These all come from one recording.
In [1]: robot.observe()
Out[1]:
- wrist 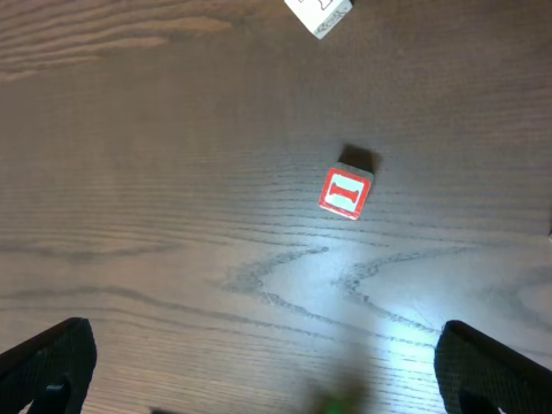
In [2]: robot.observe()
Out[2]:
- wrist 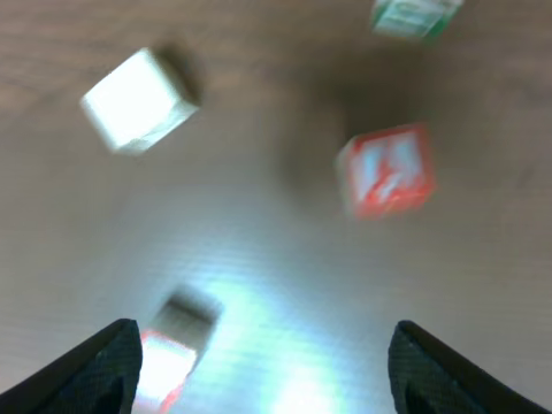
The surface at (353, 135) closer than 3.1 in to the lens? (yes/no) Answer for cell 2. no
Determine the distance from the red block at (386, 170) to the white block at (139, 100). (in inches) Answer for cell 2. Somewhere around 4.4 in.
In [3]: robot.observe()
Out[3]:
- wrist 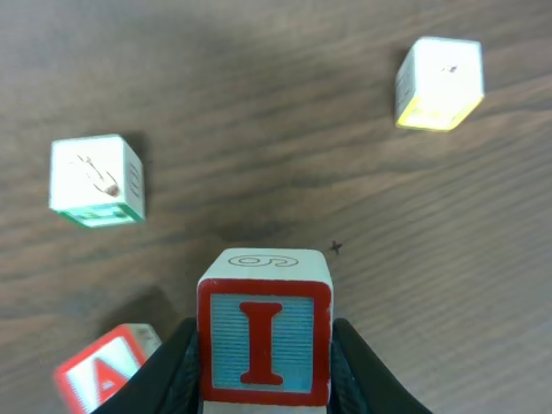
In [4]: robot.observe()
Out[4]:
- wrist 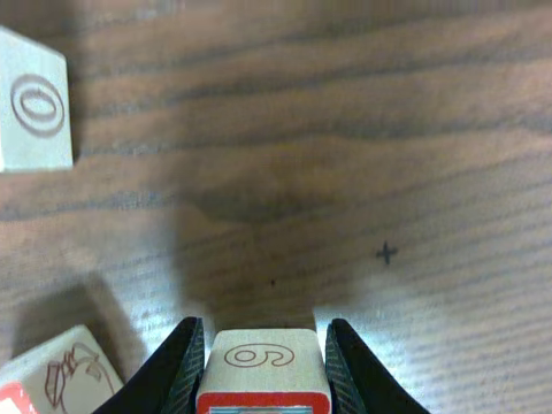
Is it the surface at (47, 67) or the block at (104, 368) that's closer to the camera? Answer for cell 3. Pretty sure it's the block at (104, 368).
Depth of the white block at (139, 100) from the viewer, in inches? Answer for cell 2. I'd estimate 6.4 in.
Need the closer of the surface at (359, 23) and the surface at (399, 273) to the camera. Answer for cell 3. The surface at (399, 273), by the look of it.
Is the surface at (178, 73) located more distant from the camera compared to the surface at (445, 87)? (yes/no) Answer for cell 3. yes
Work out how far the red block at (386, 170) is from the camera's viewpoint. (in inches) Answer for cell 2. It's about 6.2 in away.
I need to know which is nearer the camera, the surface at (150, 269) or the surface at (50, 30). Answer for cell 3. It looks like the surface at (150, 269) is nearer.
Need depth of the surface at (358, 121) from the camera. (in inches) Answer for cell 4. The depth is 4.0 in.
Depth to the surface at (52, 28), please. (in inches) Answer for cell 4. It's about 3.9 in away.
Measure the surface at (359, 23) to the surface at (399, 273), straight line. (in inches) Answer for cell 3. Estimated: 5.7 in.
